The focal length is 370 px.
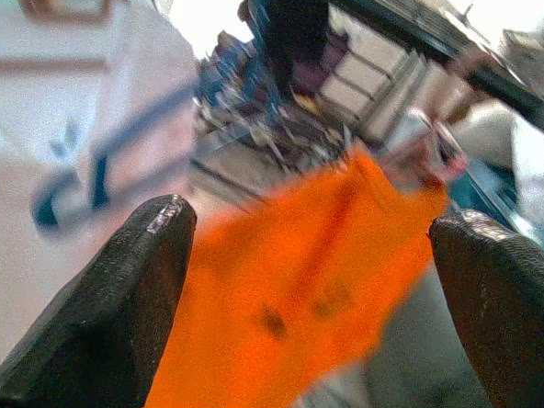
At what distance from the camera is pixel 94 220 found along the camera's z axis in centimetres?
38.1

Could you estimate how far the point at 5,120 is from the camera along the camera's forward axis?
303 millimetres

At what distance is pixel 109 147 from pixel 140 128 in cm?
3.6

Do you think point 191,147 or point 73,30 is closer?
point 73,30

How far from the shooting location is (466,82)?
0.998 feet

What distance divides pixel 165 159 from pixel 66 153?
0.324 feet

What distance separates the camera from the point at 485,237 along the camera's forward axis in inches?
3.14

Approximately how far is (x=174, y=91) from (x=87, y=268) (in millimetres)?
354

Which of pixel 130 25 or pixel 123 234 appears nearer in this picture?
pixel 123 234

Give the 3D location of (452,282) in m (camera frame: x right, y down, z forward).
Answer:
(0.046, 0.020, 0.095)

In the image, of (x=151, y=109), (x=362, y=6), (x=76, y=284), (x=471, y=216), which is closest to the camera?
(x=76, y=284)

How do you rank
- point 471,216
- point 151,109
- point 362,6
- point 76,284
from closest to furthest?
point 76,284
point 471,216
point 362,6
point 151,109

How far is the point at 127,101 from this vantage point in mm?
363

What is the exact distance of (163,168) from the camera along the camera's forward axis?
0.413m

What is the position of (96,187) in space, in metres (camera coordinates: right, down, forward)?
(-0.174, -0.016, 0.373)

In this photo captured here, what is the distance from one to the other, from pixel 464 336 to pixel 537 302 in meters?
0.032

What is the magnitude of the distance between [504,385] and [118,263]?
7.8 cm

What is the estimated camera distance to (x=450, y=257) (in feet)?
0.308

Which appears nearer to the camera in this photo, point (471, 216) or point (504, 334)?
point (504, 334)

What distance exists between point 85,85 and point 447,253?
339 millimetres

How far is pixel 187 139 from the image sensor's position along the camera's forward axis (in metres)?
0.421

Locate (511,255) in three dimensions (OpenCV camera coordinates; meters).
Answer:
(0.047, 0.010, 0.073)

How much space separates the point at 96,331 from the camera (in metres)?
0.058
